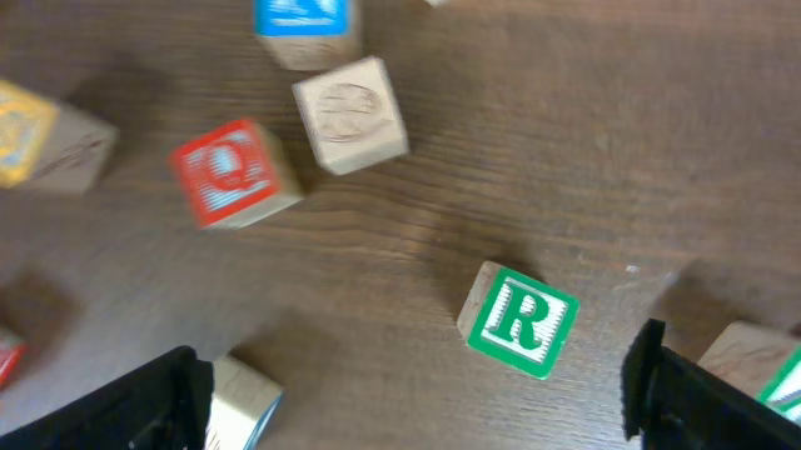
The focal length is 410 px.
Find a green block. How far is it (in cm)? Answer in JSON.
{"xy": [516, 320], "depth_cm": 14.0}
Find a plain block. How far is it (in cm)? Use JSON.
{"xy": [346, 98], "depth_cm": 14.4}
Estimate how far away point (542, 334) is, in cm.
14.0
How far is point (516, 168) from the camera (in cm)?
17.2
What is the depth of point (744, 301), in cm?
16.7
